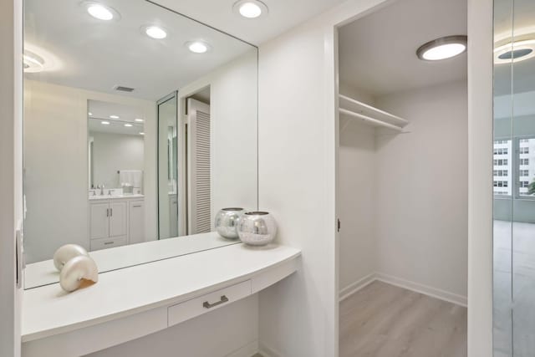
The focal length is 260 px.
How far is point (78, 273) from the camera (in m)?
1.157
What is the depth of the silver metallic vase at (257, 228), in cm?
181.2
